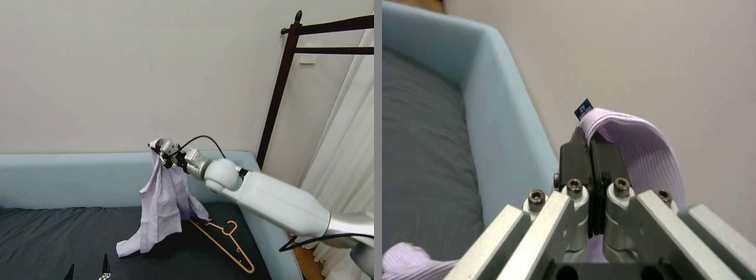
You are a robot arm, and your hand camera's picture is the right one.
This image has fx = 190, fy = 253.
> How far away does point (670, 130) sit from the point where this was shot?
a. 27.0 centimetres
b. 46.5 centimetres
b.
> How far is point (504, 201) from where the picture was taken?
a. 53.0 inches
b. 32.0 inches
b.
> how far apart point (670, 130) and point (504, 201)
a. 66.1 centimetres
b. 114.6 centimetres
a.
